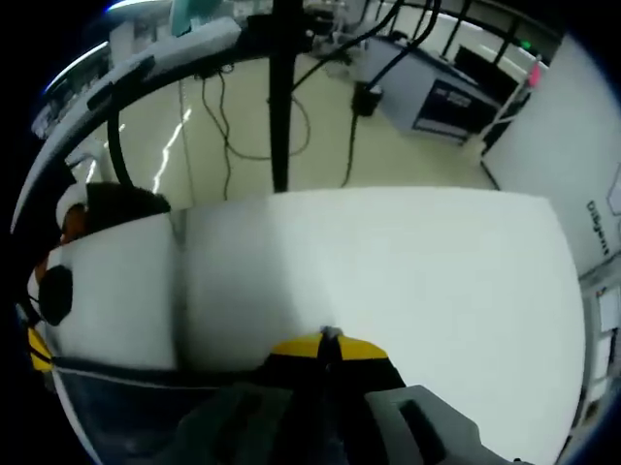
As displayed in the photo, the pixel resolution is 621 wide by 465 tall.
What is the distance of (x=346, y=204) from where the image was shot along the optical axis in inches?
6.76

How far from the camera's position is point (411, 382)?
0.115 m

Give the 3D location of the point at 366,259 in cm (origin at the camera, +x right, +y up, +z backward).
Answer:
(3.2, -1.3, -15.3)

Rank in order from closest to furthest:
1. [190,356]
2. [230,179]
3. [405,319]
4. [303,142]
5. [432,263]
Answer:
1. [190,356]
2. [405,319]
3. [432,263]
4. [230,179]
5. [303,142]

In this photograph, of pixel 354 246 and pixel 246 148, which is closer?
pixel 354 246

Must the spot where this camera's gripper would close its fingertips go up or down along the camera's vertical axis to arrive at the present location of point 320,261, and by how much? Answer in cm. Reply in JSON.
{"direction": "up", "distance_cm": 4.2}

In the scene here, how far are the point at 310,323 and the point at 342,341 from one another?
3.3 centimetres

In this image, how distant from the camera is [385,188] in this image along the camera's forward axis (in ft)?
0.621

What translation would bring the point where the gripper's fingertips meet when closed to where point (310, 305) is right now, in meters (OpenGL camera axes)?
(-0.020, 0.013, -0.004)

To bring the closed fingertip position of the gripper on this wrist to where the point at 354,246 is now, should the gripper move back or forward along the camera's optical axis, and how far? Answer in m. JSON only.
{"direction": "forward", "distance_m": 0.028}

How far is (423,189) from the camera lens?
0.200 metres

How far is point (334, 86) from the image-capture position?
1.836 meters

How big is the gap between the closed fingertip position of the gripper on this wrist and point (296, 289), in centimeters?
3.8

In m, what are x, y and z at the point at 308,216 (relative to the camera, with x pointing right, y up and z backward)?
(-0.012, 0.020, -0.161)

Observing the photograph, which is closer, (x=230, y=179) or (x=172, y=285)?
(x=172, y=285)

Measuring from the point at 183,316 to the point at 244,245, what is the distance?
0.227 feet

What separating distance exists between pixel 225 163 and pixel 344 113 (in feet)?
3.638

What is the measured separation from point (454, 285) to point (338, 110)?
1.862 meters

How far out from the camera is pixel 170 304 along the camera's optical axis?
0.112m

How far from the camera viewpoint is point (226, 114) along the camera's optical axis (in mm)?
1357

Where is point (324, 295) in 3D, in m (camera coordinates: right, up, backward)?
(0.001, -0.037, -0.136)

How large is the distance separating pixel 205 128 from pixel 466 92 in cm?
219.8

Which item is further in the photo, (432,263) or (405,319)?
(432,263)

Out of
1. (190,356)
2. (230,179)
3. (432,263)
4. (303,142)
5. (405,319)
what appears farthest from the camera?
(303,142)

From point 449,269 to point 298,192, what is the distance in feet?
0.499

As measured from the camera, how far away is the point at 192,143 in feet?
3.929

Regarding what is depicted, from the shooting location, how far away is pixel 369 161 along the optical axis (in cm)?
131.4
